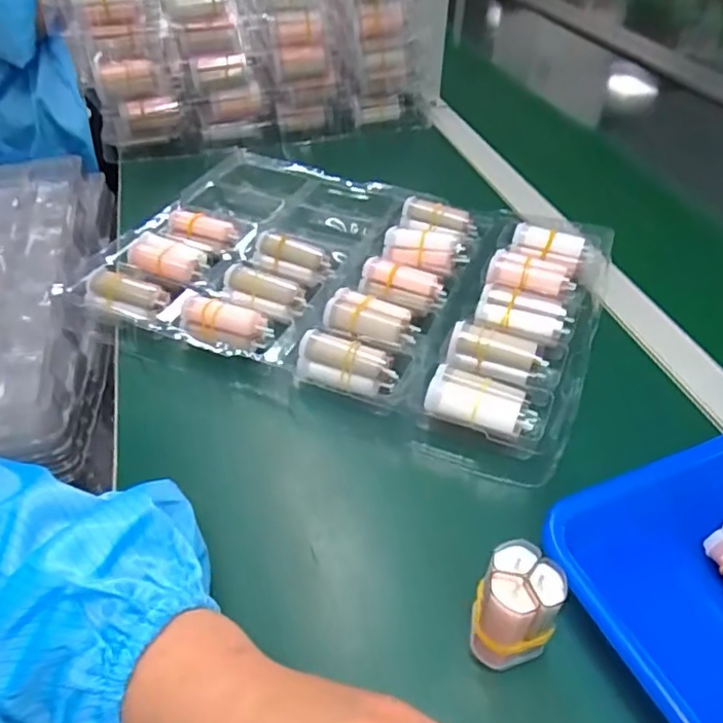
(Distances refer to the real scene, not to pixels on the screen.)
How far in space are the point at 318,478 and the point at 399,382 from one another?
9.1 centimetres

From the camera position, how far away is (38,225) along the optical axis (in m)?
0.664

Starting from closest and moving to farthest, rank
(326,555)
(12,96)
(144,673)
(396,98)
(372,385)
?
(144,673), (326,555), (372,385), (396,98), (12,96)

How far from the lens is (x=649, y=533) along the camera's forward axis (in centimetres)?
34.0

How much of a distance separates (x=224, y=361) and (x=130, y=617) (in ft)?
0.743

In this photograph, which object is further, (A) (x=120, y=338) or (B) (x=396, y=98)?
(B) (x=396, y=98)

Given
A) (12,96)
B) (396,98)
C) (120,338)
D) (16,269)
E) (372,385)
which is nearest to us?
(372,385)

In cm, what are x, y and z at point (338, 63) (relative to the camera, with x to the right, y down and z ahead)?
(-2.7, -36.2, 73.5)

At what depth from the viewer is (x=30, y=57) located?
118.9cm

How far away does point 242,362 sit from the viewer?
0.450 metres

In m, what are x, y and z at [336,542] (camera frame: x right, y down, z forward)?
(-0.015, 0.107, 0.354)

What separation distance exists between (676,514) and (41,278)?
1.959 ft

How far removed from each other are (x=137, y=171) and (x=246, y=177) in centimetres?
17.5

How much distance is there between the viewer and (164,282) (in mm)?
507

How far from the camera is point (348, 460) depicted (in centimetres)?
39.5

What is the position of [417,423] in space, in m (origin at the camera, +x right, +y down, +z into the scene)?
(0.039, 0.043, 0.417)

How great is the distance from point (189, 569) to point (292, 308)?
0.813 ft

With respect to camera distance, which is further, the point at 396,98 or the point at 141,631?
the point at 396,98

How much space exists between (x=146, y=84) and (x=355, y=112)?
0.859ft

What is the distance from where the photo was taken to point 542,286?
500 millimetres

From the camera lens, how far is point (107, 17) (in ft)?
2.148

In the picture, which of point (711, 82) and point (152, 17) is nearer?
point (152, 17)

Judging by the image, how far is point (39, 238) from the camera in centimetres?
66.4
